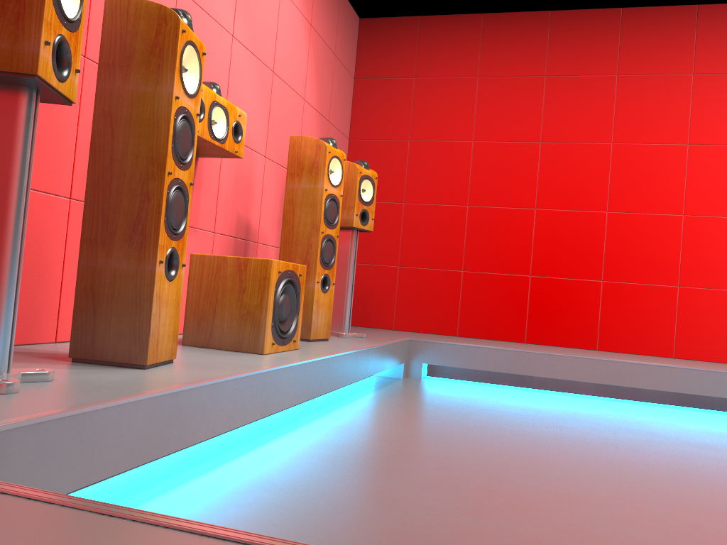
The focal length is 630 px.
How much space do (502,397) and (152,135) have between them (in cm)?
250

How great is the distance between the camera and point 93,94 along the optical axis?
2253mm

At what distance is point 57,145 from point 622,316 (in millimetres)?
3775

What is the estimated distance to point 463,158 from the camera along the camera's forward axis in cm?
483

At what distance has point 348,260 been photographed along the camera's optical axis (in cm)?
374

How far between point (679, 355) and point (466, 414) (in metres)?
2.26

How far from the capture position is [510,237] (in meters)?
4.71

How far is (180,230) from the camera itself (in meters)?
1.87

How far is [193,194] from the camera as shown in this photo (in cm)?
293

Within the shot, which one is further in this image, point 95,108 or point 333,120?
point 333,120

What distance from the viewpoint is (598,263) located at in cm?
453

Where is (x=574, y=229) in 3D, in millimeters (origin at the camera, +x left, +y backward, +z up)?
(-1534, -4588, 313)

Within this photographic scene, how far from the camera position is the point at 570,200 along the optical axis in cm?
460

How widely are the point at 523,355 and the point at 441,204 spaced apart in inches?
58.7

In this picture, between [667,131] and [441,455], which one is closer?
[441,455]

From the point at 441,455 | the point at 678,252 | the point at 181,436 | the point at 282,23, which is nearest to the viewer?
the point at 181,436

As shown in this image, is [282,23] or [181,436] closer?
[181,436]

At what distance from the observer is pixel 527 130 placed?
15.5ft

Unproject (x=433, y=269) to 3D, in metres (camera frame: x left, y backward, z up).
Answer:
(-0.54, -4.85, 0.02)

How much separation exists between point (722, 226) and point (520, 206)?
1361 millimetres

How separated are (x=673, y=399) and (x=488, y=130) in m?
2.29

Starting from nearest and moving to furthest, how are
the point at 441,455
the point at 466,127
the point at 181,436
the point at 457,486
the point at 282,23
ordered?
the point at 181,436, the point at 457,486, the point at 441,455, the point at 282,23, the point at 466,127

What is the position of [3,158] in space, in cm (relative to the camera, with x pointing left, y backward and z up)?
(76, -133, 24)
